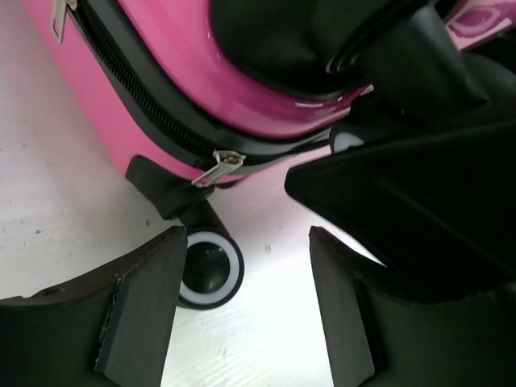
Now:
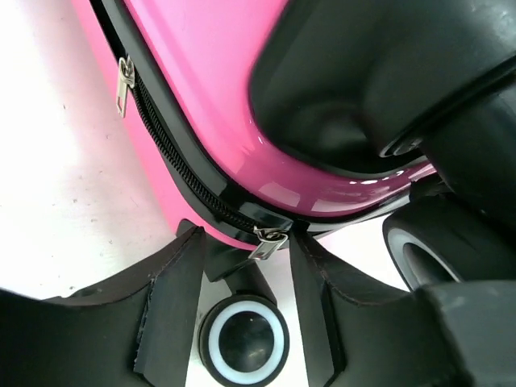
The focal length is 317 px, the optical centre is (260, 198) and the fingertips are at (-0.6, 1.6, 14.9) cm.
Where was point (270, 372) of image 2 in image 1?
[228, 291]
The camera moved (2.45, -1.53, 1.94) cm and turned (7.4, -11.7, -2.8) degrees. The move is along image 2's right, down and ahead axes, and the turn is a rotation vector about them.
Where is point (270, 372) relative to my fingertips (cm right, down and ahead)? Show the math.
Match in image 1: (228, 291)
Lens distortion: small
Without the rotation = (228, 291) rotated by (-7.4, 11.7, 2.8) degrees = (287, 337)
Parallax in y = 337 - 372 = -35 px
Pixels from centre = 337 - 198 = 139 px
Depth = (focal length * move down - pixels from centre * move ahead) / parallax = (317 * (-1.53) - 139 * 1.94) / (-35) = (-485.01 - 269.66) / (-35) = -754.67 / (-35) = 21.6 cm
Right of the camera = (x - centre x) * depth / focal length = (270 - 260) * 21.6 / 317 = 0.7 cm
Down from the camera = (y - centre y) * depth / focal length = (372 - 198) * 21.6 / 317 = 11.9 cm
From the fingertips = (right, down, depth) - fingertips = (0.7, 11.9, 21.6) - (-0.6, 1.6, 14.9) = (1.3, 10.3, 6.7) cm
Between the fingers? no
